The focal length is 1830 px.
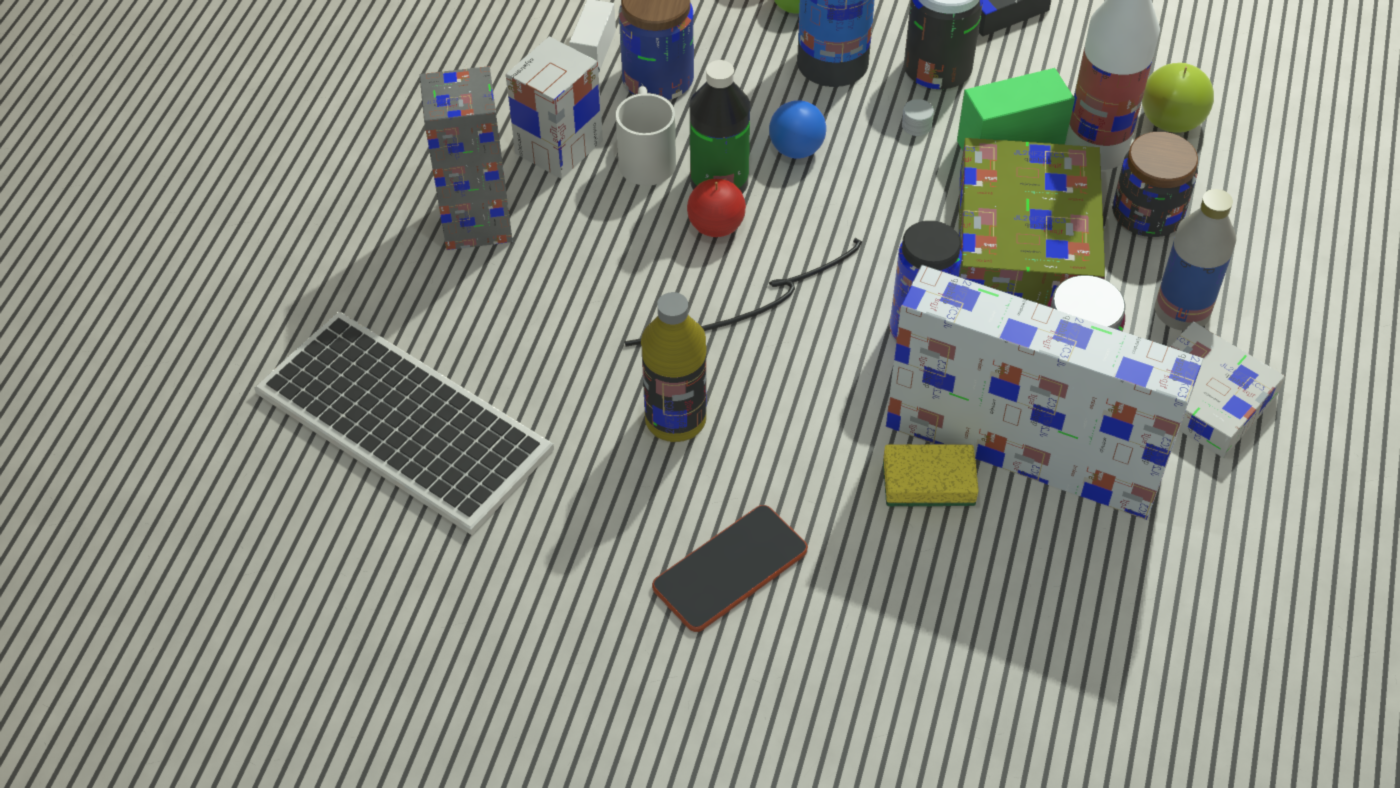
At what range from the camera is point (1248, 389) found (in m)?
1.889

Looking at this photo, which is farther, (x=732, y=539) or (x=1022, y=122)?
(x=1022, y=122)

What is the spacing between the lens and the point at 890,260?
6.710 ft

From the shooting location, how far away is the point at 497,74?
2.230 metres

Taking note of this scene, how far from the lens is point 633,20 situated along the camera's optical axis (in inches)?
82.96

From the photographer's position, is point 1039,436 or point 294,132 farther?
point 294,132

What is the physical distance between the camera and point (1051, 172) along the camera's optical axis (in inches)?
80.57

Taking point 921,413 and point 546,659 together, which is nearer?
point 546,659

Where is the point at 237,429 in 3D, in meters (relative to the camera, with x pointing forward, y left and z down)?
(1.909, 0.483, 0.037)

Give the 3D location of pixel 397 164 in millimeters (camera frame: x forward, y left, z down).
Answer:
(2139, 354, -268)

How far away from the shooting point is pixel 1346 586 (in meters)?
1.787

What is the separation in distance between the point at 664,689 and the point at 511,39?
923mm

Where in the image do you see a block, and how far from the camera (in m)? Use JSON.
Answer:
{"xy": [1018, 110], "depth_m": 2.068}

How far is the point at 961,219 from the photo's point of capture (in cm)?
203.5

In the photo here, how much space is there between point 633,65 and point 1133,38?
22.73 inches

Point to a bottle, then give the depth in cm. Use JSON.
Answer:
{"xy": [719, 129], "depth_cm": 200.7}

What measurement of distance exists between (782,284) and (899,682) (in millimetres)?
500

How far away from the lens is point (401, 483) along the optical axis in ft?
6.074

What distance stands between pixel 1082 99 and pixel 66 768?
1278mm
